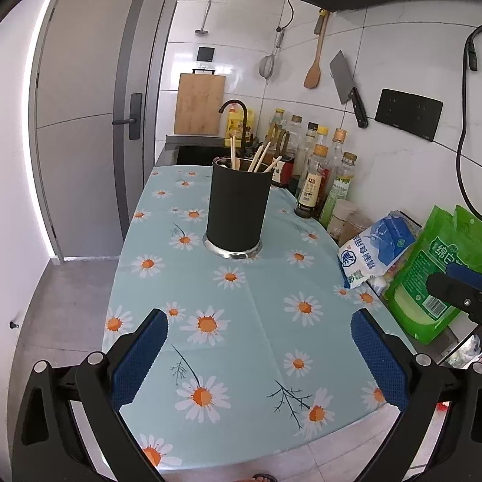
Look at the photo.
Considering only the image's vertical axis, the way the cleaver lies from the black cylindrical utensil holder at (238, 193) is up.
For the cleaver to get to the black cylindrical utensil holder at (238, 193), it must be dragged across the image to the left.
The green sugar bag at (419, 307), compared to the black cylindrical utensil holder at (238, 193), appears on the right side in the image.
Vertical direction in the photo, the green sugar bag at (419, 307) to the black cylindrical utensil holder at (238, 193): up.
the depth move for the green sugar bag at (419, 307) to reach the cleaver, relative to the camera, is farther
